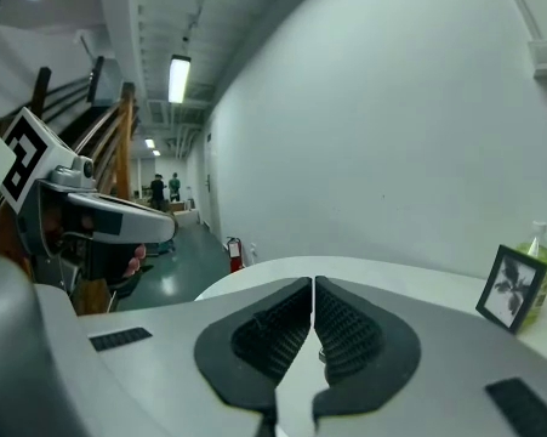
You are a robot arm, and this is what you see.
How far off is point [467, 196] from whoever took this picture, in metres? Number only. 0.323
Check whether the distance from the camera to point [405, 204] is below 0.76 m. yes
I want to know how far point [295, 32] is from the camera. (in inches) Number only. 31.4
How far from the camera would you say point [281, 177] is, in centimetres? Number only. 114.4
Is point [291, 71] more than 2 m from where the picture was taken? no
